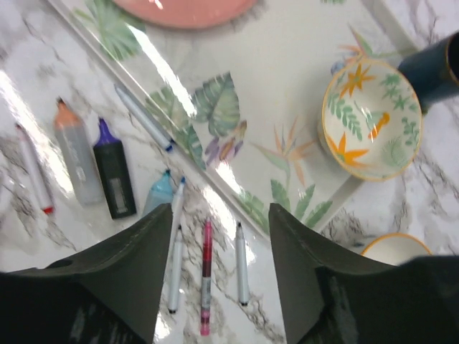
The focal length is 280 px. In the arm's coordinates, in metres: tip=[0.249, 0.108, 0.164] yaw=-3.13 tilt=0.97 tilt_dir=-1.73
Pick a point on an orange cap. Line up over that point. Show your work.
Orange cap: at (66, 117)
Going straight down, the gripper lands at: (192, 204)
Error right in the image ≈ -0.119 m
Error up in the image ≈ 0.083 m
Image right, in the arm's axes = (cos(yaw), sin(yaw)) = (cos(-3.13), sin(-3.13)) = (-1.000, -0.012)
Image up, in the arm's axes = (-sin(yaw), cos(yaw)) = (0.012, -1.000)
Move = error right × image right + error up × image up = -0.119 × (-1.000, -0.012) + 0.083 × (0.012, -1.000) = (0.120, -0.082) m
New position = tip + move = (0.249, 0.108) + (0.120, -0.082) = (0.369, 0.026) m
Length of the move = √(0.120² + (-0.082)²) = 0.145 m
Already lined up (within 0.02 m)? 0.145 ≥ 0.02, so no
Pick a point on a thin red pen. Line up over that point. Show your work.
Thin red pen: at (208, 227)
Going straight down, the gripper lands at: (192, 204)
Error right in the image ≈ 0.016 m
Error up in the image ≈ -0.024 m
Image right, in the arm's axes = (cos(yaw), sin(yaw)) = (cos(-3.13), sin(-3.13)) = (-1.000, -0.012)
Image up, in the arm's axes = (-sin(yaw), cos(yaw)) = (0.012, -1.000)
Move = error right × image right + error up × image up = 0.016 × (-1.000, -0.012) + (-0.024) × (0.012, -1.000) = (-0.016, 0.024) m
New position = tip + move = (0.249, 0.108) + (-0.016, 0.024) = (0.233, 0.132) m
Length of the move = √((-0.016)² + 0.024²) = 0.029 m
Already lined up (within 0.02 m)? 0.029 ≥ 0.02, so no
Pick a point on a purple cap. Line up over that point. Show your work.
Purple cap: at (105, 137)
Going straight down, the gripper lands at: (192, 204)
Error right in the image ≈ -0.084 m
Error up in the image ≈ 0.065 m
Image right, in the arm's axes = (cos(yaw), sin(yaw)) = (cos(-3.13), sin(-3.13)) = (-1.000, -0.012)
Image up, in the arm's axes = (-sin(yaw), cos(yaw)) = (0.012, -1.000)
Move = error right × image right + error up × image up = -0.084 × (-1.000, -0.012) + 0.065 × (0.012, -1.000) = (0.085, -0.064) m
New position = tip + move = (0.249, 0.108) + (0.085, -0.064) = (0.334, 0.044) m
Length of the move = √(0.085² + (-0.064)²) = 0.106 m
Already lined up (within 0.02 m)? 0.106 ≥ 0.02, so no
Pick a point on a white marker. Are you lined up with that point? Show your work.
White marker: at (29, 157)
Going straight down, the gripper lands at: (192, 204)
Error right in the image ≈ -0.152 m
Error up in the image ≈ 0.047 m
Image right, in the arm's axes = (cos(yaw), sin(yaw)) = (cos(-3.13), sin(-3.13)) = (-1.000, -0.012)
Image up, in the arm's axes = (-sin(yaw), cos(yaw)) = (0.012, -1.000)
Move = error right × image right + error up × image up = -0.152 × (-1.000, -0.012) + 0.047 × (0.012, -1.000) = (0.153, -0.045) m
New position = tip + move = (0.249, 0.108) + (0.153, -0.045) = (0.402, 0.063) m
Length of the move = √(0.153² + (-0.045)²) = 0.159 m
Lined up (within 0.02 m)? 0.159 ≥ 0.02, so no
